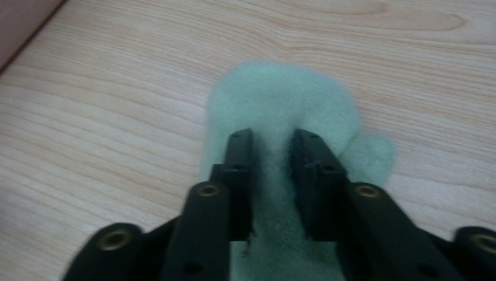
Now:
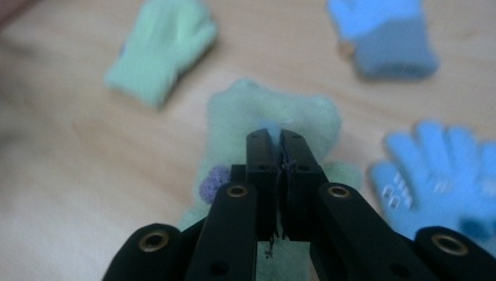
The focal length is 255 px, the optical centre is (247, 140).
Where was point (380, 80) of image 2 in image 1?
out of view
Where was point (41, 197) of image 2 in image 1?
out of view
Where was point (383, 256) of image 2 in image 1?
on the gripper
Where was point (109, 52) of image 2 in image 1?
[152, 194]
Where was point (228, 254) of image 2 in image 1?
on the gripper
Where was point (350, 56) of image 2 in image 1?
out of view
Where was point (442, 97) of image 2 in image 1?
out of view
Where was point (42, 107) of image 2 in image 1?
out of view
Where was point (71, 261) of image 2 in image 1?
out of view
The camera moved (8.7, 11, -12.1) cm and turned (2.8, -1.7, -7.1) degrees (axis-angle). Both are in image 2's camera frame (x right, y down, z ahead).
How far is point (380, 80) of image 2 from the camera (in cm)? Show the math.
Same point in image 1: out of view, so can't triangulate
Estimated depth ≈ 20.6 cm
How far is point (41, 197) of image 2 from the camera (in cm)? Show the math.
Same point in image 1: out of view, so can't triangulate
Estimated depth ≈ 18.1 cm
